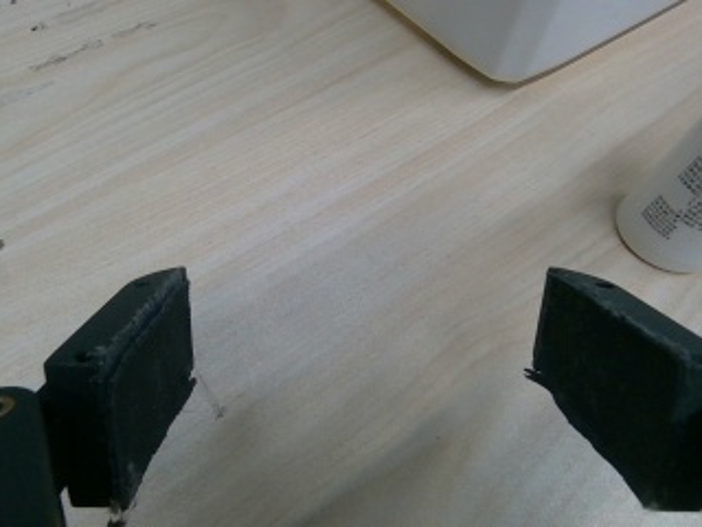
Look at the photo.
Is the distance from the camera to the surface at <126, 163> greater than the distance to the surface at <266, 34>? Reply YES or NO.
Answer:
NO.
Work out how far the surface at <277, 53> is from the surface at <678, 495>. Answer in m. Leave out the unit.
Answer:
0.182
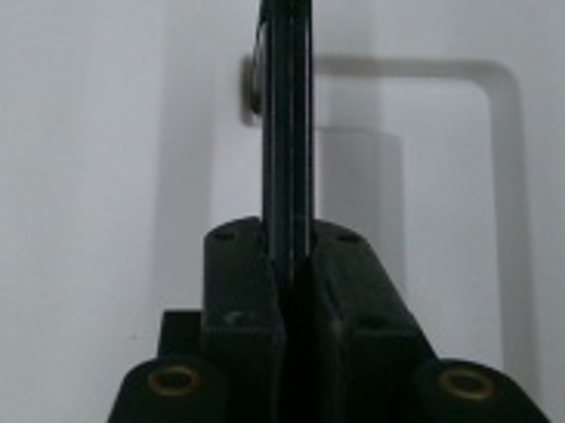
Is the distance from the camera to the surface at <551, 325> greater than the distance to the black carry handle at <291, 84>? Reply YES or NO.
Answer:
YES.
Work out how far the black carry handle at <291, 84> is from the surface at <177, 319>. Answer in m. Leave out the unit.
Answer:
0.044
